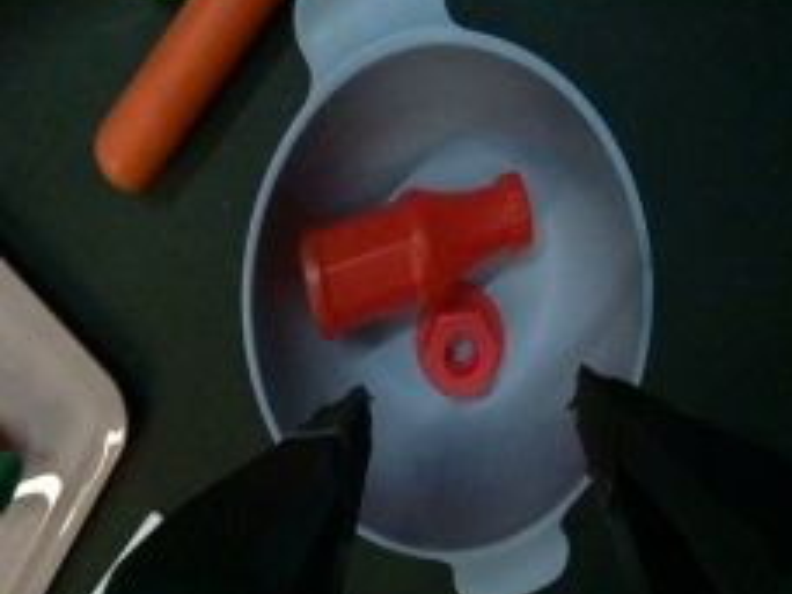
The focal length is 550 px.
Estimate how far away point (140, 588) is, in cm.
7.2
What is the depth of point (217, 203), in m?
0.202
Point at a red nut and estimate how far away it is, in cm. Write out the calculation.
Pixel: (460, 342)
Opposite edges: (418, 340), (501, 340)
Apparent size = 501 - 418 = 83 px
True size: about 3.0 cm
Depth = focal length * true size / apparent size = 550 * 3.0 / 83 = 19.9 cm
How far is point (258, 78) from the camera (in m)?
0.193
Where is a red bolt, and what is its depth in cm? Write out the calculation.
Pixel: (415, 248)
Opposite edges: (307, 287), (529, 208)
Apparent size = sqrt((529 - 307)^2 + (287 - 208)^2) = 236 px
True size: about 7.6 cm
Depth = focal length * true size / apparent size = 550 * 7.6 / 236 = 17.7 cm
